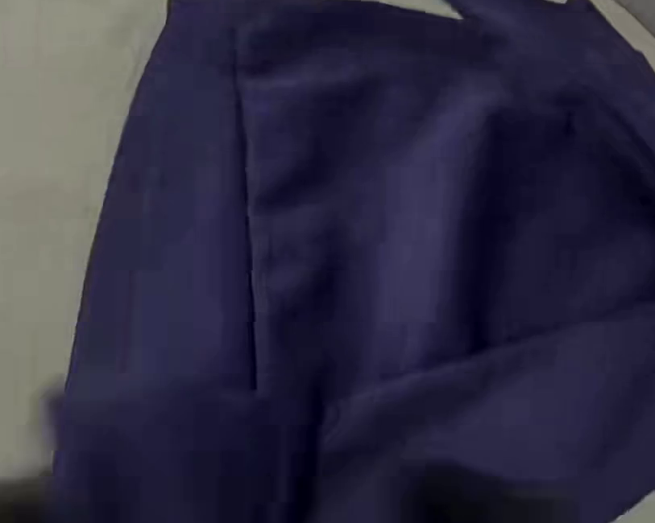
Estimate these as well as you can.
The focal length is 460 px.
So how far away from us is the spot at pixel (286, 347) in this picture in cm?
15.6 centimetres
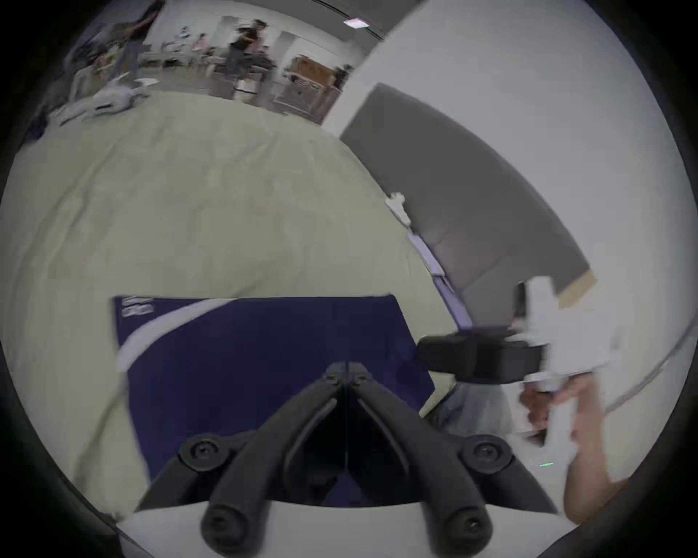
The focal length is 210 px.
So how far away from us is the spot at pixel (214, 217) in this picture in cm?
24.1 centimetres
